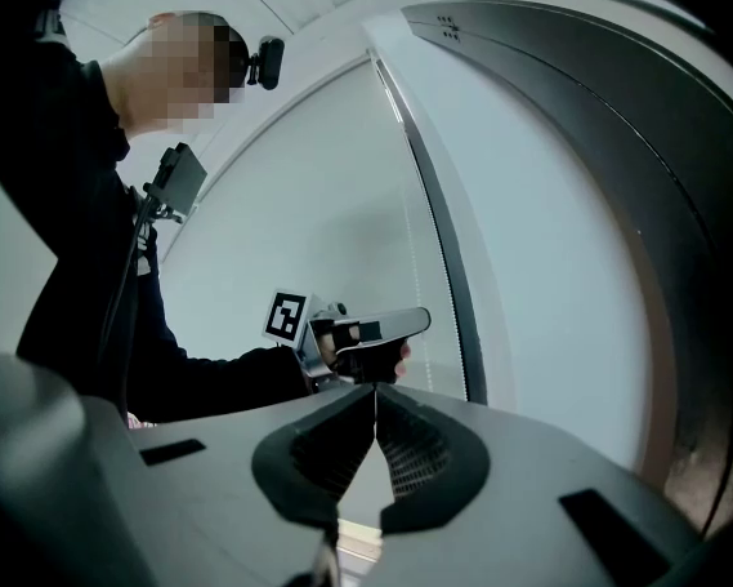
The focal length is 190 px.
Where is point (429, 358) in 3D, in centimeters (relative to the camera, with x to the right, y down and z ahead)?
(12.2, 12.6, 35.7)

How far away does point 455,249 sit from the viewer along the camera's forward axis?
1.124ft

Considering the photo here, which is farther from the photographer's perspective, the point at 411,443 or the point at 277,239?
the point at 277,239

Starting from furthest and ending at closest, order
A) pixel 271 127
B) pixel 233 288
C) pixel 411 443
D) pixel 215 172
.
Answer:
1. pixel 215 172
2. pixel 271 127
3. pixel 233 288
4. pixel 411 443

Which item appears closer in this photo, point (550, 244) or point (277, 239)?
point (550, 244)

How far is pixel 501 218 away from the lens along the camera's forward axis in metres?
0.305

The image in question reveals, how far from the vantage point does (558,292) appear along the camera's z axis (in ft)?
0.803

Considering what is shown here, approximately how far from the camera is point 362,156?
519 mm

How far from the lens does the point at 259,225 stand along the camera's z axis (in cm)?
71.1

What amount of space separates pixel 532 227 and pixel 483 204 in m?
0.103

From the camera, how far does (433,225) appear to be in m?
0.393

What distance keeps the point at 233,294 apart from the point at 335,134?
74.0 cm

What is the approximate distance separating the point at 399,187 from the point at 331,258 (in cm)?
25.1

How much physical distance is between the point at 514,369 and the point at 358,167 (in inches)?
24.65

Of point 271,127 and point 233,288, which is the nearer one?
point 233,288

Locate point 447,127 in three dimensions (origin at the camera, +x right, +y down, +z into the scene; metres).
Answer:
(0.201, -0.424, 0.380)

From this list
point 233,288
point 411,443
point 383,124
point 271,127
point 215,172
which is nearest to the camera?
point 411,443

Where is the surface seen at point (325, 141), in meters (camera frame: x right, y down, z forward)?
(-0.162, -0.574, 0.622)

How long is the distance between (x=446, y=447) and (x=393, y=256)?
395 millimetres

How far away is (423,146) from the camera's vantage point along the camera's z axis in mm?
410

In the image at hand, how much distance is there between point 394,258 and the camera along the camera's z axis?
1.384 feet

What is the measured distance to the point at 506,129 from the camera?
1.019 ft

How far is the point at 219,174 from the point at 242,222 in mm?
874
